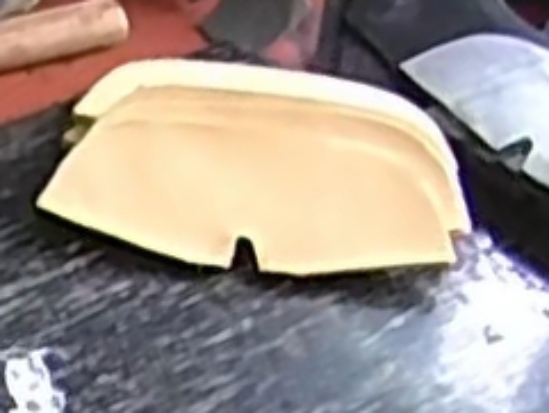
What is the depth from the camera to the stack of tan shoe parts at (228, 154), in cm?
60.4
